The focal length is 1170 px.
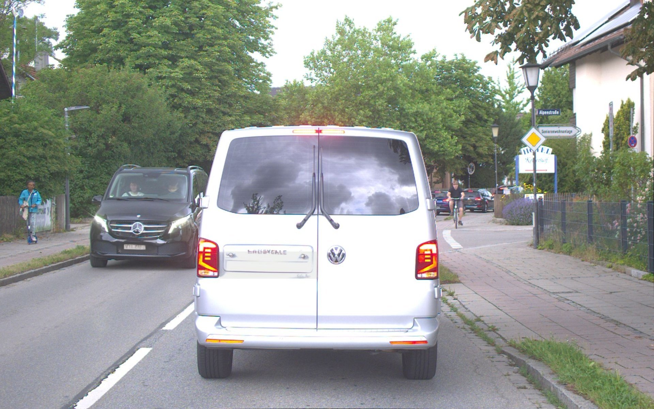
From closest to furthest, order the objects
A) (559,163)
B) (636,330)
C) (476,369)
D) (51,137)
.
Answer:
(476,369), (636,330), (51,137), (559,163)

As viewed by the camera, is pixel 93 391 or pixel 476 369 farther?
pixel 476 369

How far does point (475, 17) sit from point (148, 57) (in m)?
43.8

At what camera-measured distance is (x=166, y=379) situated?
9.27 metres

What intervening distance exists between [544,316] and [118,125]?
30316 millimetres

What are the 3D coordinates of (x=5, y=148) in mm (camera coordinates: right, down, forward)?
(-8321, -1340, 30467)

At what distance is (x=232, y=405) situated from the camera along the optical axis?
26.7 ft

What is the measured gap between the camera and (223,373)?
8.53 meters

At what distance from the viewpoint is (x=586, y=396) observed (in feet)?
25.7

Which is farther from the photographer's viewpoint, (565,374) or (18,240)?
(18,240)

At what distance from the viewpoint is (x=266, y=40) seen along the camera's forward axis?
59.9m

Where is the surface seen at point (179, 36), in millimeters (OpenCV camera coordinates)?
(-6847, -7632, 54929)

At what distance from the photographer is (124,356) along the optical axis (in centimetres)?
1042

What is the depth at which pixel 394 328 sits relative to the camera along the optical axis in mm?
8304

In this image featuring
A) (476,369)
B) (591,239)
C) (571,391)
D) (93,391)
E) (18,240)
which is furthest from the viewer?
(18,240)

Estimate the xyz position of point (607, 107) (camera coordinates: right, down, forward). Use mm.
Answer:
(12189, -3970, 50300)

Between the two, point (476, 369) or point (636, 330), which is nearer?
point (476, 369)

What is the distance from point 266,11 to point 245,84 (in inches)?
235

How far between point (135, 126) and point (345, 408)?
35318 millimetres

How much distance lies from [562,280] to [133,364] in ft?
32.4

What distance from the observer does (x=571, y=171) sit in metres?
50.1

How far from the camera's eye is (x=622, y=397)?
24.7 ft

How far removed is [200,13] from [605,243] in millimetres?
37941
